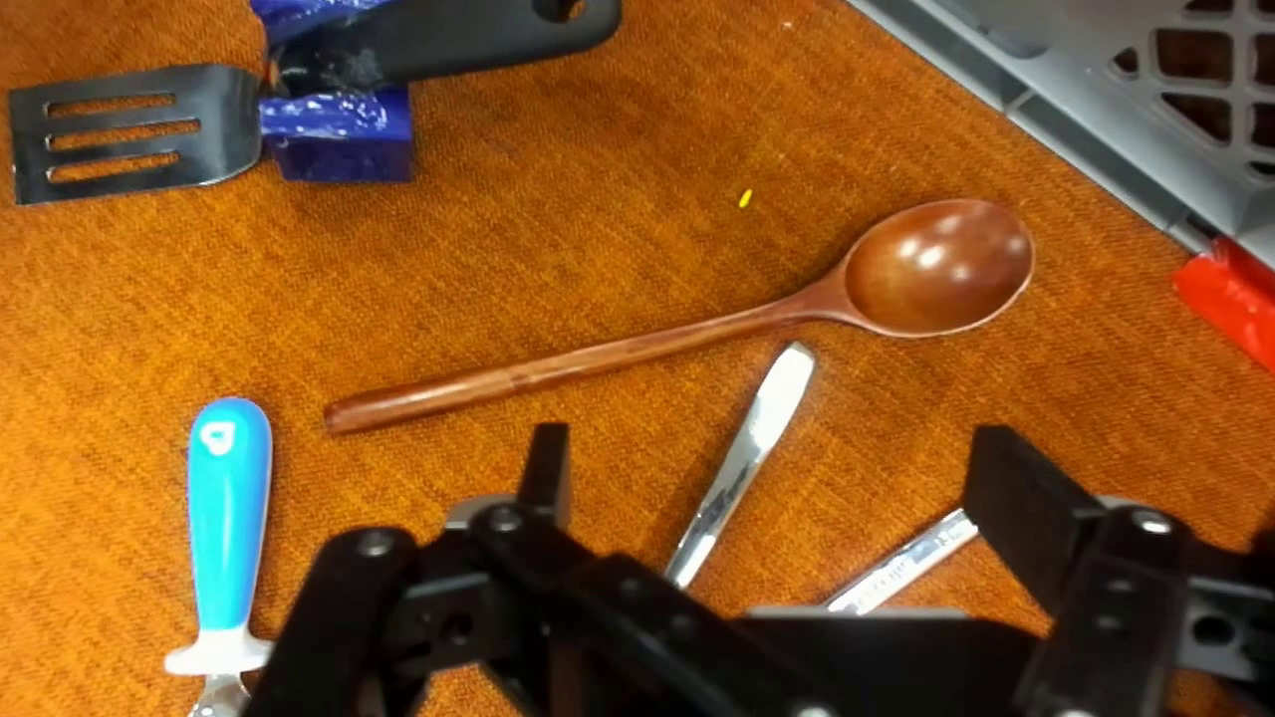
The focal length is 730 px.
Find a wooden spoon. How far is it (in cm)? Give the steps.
Position in the image: (931, 272)
Edge pixels: (326, 410), (1033, 246)
Size in the image = √((1033 − 326)² + (410 − 246)²) = 726 px
Actual size ≈ 22.9 cm
Depth = focal length × actual size ÷ size in the image = 730 × 22.9 ÷ 726 = 23.0 cm
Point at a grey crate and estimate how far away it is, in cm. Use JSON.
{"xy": [1131, 81], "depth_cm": 22.0}
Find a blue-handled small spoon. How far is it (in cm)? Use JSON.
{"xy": [227, 454], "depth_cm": 22.2}
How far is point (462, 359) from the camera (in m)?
0.242
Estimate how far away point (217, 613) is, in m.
0.222
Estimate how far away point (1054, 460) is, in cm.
24.2
